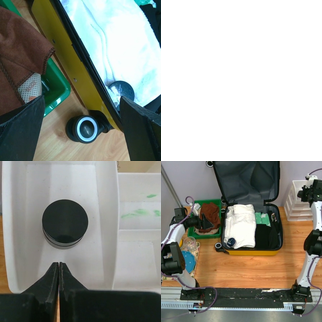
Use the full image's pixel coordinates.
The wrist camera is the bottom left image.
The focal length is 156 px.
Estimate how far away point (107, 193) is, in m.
0.16
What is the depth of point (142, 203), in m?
0.19
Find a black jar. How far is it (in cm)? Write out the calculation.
Location: (64, 223)
Edges: (42, 224), (88, 224)
Size in pixels = 88 - 42 = 46 px
Physical size ≈ 4.2 cm
Depth = focal length × physical size / size in pixels = 156 × 4.2 / 46 = 14.2 cm
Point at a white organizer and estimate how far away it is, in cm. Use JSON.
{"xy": [15, 233], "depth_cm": 13.9}
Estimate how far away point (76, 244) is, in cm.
16.6
